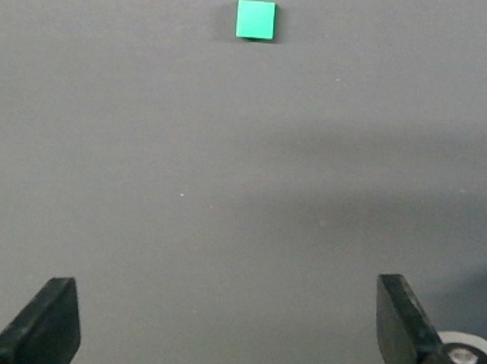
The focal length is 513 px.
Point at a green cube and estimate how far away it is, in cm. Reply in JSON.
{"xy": [255, 21], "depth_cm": 49.8}
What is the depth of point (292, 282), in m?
0.581
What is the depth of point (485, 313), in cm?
58.4
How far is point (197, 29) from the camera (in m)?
0.532
